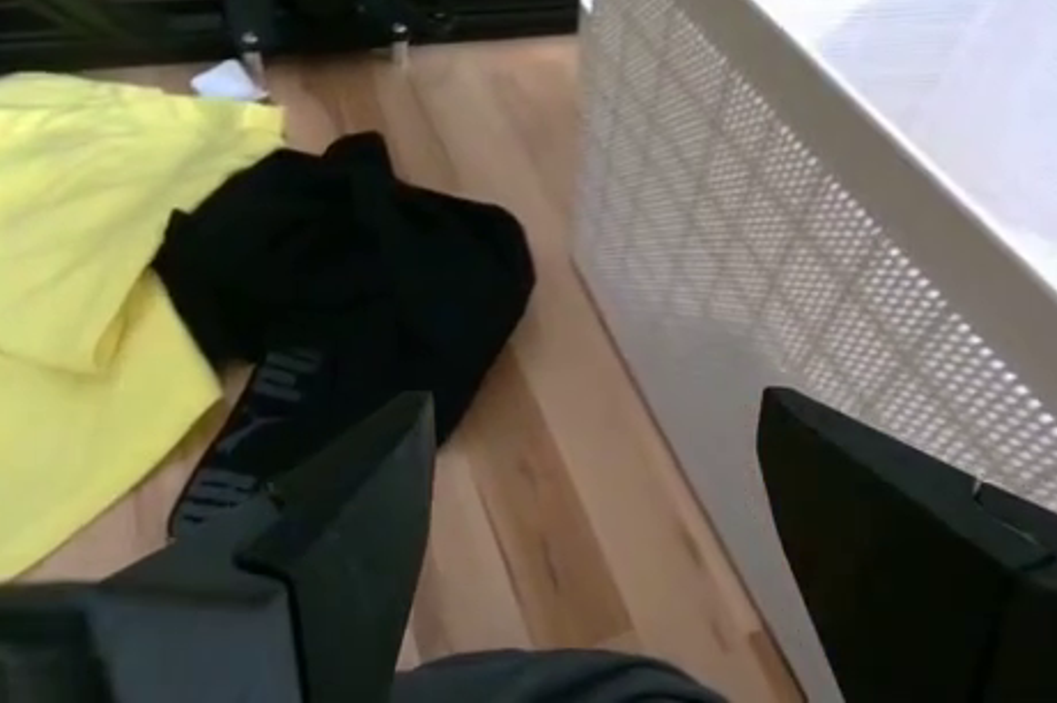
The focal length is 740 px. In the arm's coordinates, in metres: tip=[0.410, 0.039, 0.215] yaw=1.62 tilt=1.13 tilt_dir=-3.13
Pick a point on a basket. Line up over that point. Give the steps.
Basket: at (920, 212)
Where the gripper would land: below the picture
Offset right in the picture ≈ 0.088 m
Offset up in the picture ≈ 0.081 m
Picture right, in the arm's axes = (cos(yaw), sin(yaw)) = (cos(1.62), sin(1.62)) = (-0.049, 0.999)
Picture up, in the arm's axes = (-sin(yaw), cos(yaw)) = (-0.999, -0.049)
Move = offset right × picture right + offset up × picture up = 0.088 × (-0.049, 0.999) + 0.081 × (-0.999, -0.049) = (-0.085, 0.084) m
Goal = tip + move = (0.410, 0.039) + (-0.085, 0.084) = (0.325, 0.123) m
Length of the move = √((-0.085)² + 0.084²) = 0.120 m
Lined up before moving (within 0.02 m)? 0.120 ≥ 0.02, so no
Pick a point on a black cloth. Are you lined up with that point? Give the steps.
Black cloth: at (348, 276)
Where the gripper would land: below the picture
Offset right in the picture ≈ -0.090 m
Offset up in the picture ≈ 0.196 m
Picture right, in the arm's axes = (cos(yaw), sin(yaw)) = (cos(1.62), sin(1.62)) = (-0.049, 0.999)
Picture up, in the arm's axes = (-sin(yaw), cos(yaw)) = (-0.999, -0.049)
Move = offset right × picture right + offset up × picture up = -0.090 × (-0.049, 0.999) + 0.196 × (-0.999, -0.049) = (-0.191, -0.100) m
Goal = tip + move = (0.410, 0.039) + (-0.191, -0.100) = (0.219, -0.061) m
Length of the move = √((-0.191)² + (-0.100)²) = 0.216 m
Lined up (within 0.02 m)? 0.216 ≥ 0.02, so no
